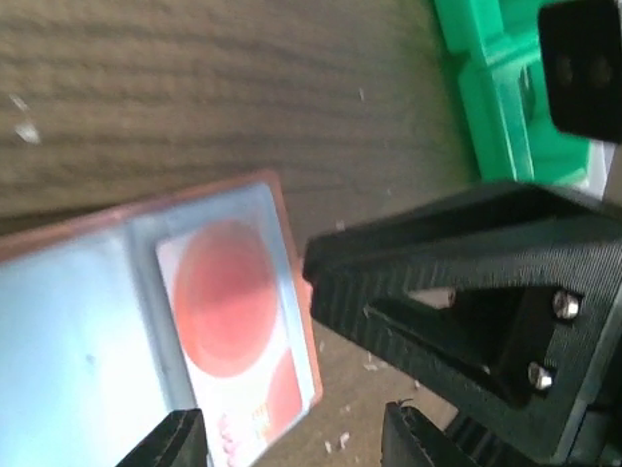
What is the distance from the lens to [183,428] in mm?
81

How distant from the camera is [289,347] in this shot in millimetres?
208

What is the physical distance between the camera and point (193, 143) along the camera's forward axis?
184 millimetres

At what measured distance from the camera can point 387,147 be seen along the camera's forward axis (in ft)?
1.026

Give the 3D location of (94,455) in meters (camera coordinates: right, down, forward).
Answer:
(-0.058, 0.059, 0.136)

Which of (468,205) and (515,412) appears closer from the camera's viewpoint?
(515,412)

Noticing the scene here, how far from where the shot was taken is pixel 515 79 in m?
0.388

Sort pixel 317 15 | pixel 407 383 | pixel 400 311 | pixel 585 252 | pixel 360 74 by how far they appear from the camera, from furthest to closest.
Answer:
pixel 407 383
pixel 360 74
pixel 317 15
pixel 400 311
pixel 585 252

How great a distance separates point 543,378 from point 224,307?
100 millimetres

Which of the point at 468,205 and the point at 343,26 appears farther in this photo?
the point at 343,26

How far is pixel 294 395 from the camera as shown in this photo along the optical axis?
0.210 metres

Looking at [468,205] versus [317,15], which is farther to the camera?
[317,15]

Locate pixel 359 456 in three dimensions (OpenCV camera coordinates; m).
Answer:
(0.025, 0.116, 0.269)

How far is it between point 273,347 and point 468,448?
272mm

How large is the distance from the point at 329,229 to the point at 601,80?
136 millimetres

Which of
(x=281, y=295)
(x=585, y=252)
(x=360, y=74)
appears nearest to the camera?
(x=585, y=252)

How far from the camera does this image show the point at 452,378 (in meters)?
0.145

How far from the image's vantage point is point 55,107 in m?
0.142

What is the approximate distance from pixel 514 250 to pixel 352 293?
0.043m

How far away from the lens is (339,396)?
0.256 m

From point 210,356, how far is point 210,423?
0.071 ft

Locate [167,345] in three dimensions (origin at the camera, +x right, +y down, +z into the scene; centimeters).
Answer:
(-4.4, 3.4, 15.8)

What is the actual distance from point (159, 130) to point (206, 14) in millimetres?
53
